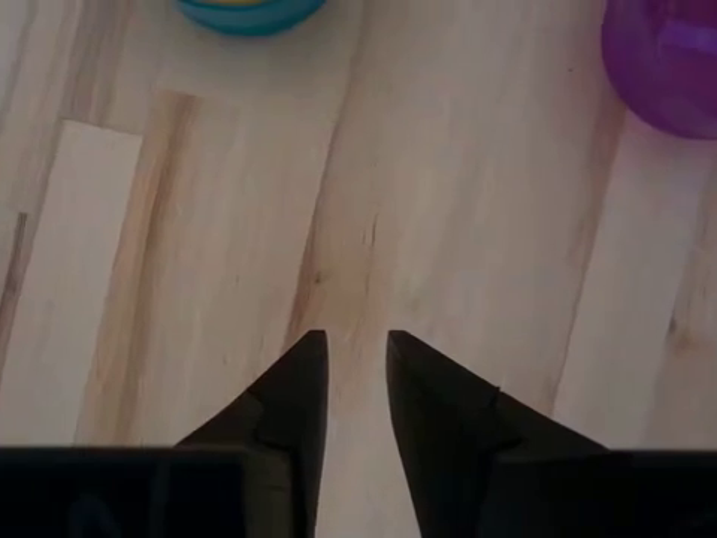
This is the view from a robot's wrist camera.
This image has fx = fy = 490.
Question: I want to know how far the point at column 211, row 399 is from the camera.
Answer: Looks like 23.9 cm.

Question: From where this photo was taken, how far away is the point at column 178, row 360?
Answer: Close to 23.7 cm.

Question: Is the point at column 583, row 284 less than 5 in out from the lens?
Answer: No.

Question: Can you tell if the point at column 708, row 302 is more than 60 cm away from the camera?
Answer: No.

